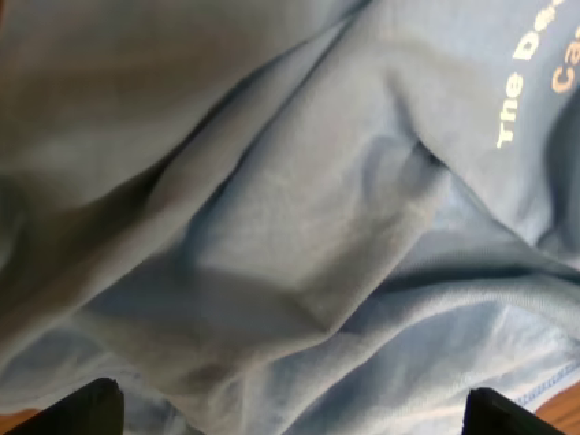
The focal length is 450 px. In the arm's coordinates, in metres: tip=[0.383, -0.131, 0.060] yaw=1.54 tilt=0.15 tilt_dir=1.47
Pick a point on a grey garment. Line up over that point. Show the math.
Grey garment: pixel (315, 212)
Spot straight below the gripper: (267, 264)
Gap right in the image ≈ 0.015 m
Gap up in the image ≈ 0.017 m
Image right, in the arm's axes = (cos(yaw), sin(yaw)) = (cos(1.54), sin(1.54)) = (0.031, 1.000)
Image up, in the arm's axes = (-sin(yaw), cos(yaw)) = (-1.000, 0.031)
Move = gap right × image right + gap up × image up = 0.015 × (0.031, 1.000) + 0.017 × (-1.000, 0.031) = (-0.017, 0.016) m
New position = tip + move = (0.383, -0.131) + (-0.017, 0.016) = (0.366, -0.115) m
Distance to move = √((-0.017)² + 0.016²) = 0.023 m
Lined up before the move (within 0.02 m)? 0.023 ≥ 0.02, so no
